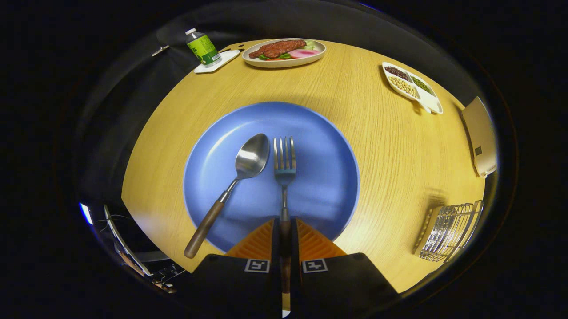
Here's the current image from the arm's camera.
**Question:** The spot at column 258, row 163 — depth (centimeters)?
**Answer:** 16.6 centimeters

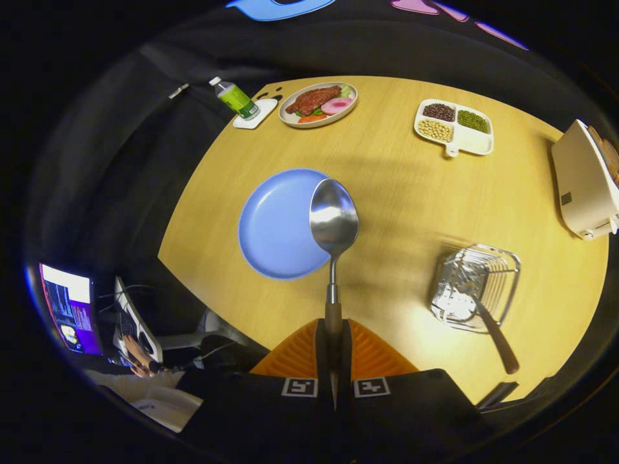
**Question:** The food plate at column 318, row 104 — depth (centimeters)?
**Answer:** 41.4 centimeters

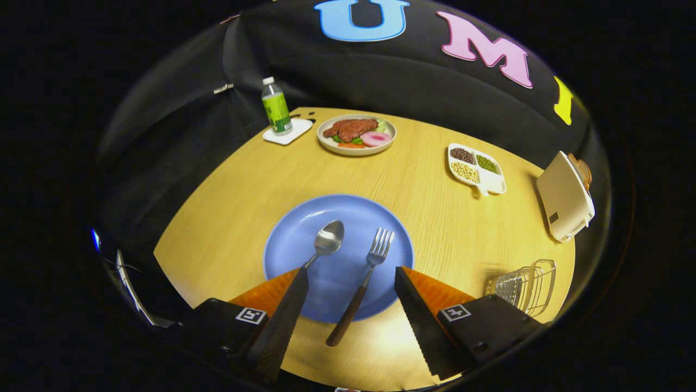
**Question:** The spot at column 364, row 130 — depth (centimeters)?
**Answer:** 41.9 centimeters

